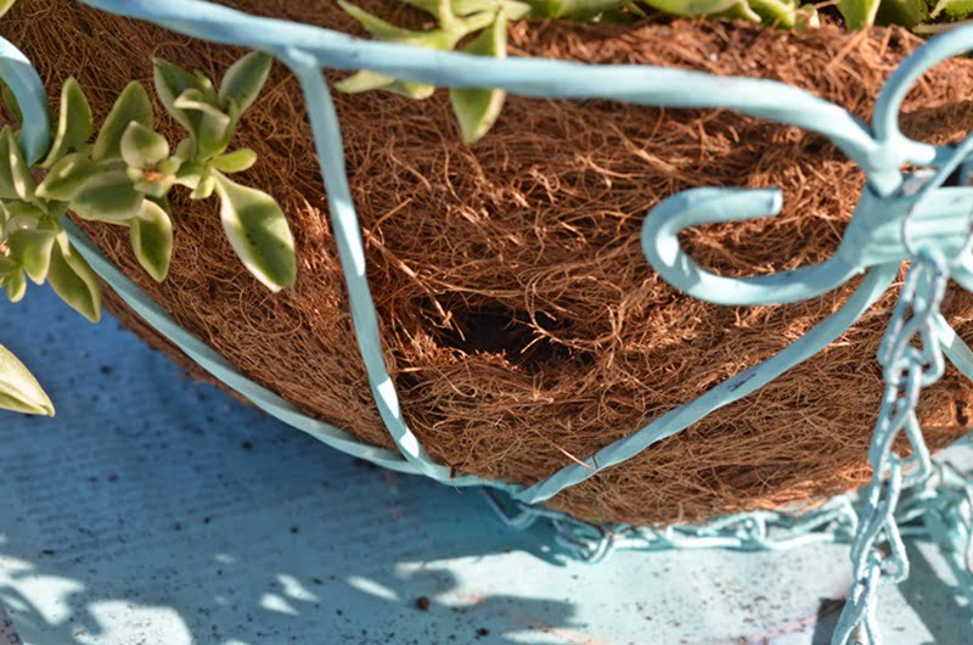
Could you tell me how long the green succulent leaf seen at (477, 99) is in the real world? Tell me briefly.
The overall length of the green succulent leaf seen at (477, 99) works out to 3.4 centimeters.

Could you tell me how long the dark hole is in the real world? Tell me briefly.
The overall length of the dark hole works out to 4.9 centimeters.

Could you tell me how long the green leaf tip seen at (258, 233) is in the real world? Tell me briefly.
The overall length of the green leaf tip seen at (258, 233) works out to 3.7 centimeters.

